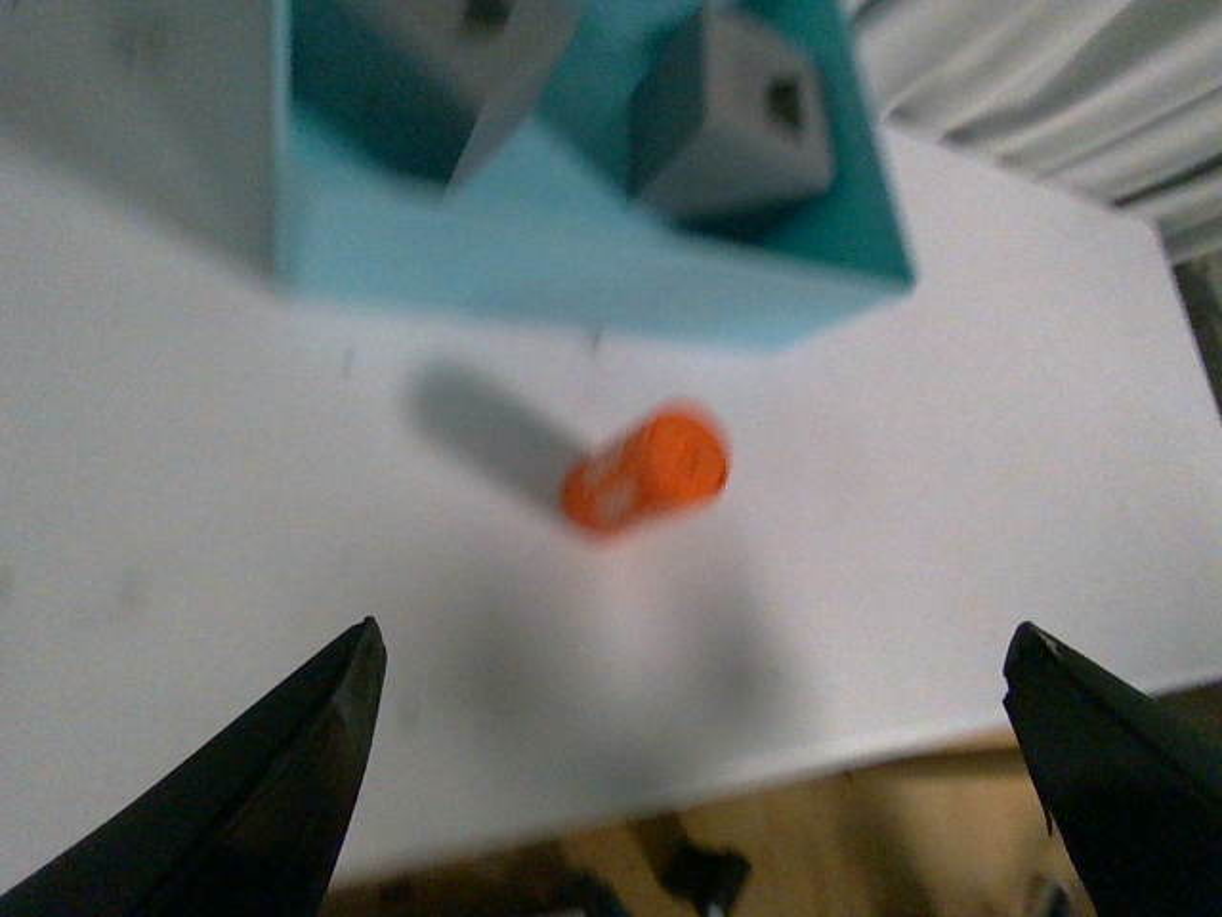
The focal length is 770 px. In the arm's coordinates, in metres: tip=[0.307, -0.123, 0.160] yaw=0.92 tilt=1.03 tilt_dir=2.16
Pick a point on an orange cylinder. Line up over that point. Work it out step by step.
Orange cylinder: at (663, 469)
Spot straight below the gripper: (320, 745)
Gap right in the picture ≈ 0.096 m
Gap up in the picture ≈ 0.103 m
Picture right, in the arm's axes = (cos(yaw), sin(yaw)) = (cos(0.92), sin(0.92)) = (0.606, 0.796)
Picture up, in the arm's axes = (-sin(yaw), cos(yaw)) = (-0.796, 0.606)
Move = gap right × picture right + gap up × picture up = 0.096 × (0.606, 0.796) + 0.103 × (-0.796, 0.606) = (-0.024, 0.139) m
Target = tip + move = (0.307, -0.123) + (-0.024, 0.139) = (0.283, 0.016) m
Length of the move = √((-0.024)² + 0.139²) = 0.141 m
Lined up already (within 0.02 m)? 0.141 ≥ 0.02, so no
